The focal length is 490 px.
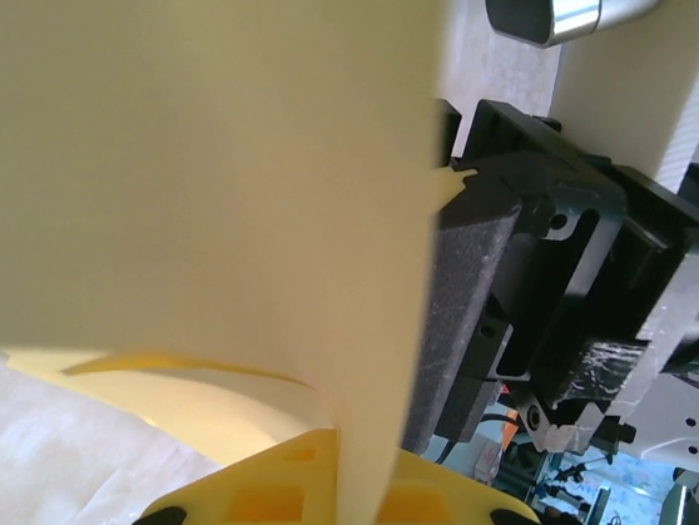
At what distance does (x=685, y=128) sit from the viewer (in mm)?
95

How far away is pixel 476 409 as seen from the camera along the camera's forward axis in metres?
0.098

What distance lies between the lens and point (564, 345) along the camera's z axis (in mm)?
89

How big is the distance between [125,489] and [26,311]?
8.3 centimetres

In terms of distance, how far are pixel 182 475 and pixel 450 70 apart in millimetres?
247

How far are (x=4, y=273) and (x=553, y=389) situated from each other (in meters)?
0.115

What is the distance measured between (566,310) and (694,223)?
0.023 metres

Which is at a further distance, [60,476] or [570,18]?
[60,476]

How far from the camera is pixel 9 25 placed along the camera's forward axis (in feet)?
0.311

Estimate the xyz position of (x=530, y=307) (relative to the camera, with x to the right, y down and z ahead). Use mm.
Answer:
(33, 8, 90)

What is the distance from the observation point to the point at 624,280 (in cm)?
8.5

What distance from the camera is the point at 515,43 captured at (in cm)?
36.3

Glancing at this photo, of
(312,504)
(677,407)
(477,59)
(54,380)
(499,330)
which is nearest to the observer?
(312,504)

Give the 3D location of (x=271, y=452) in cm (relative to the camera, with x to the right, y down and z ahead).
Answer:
(-1.3, 3.1, 7.9)

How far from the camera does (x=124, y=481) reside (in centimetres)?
16.0

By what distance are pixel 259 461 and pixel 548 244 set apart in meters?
0.060

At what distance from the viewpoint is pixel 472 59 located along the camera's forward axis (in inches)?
12.06

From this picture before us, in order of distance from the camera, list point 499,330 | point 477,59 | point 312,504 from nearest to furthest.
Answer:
point 312,504, point 499,330, point 477,59

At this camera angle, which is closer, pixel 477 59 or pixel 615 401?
pixel 615 401

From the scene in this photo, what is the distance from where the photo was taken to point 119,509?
0.161 m

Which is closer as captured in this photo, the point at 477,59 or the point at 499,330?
the point at 499,330

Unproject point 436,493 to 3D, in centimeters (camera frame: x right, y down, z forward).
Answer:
(1.2, 3.3, 6.9)

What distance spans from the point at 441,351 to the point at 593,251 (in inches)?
1.16
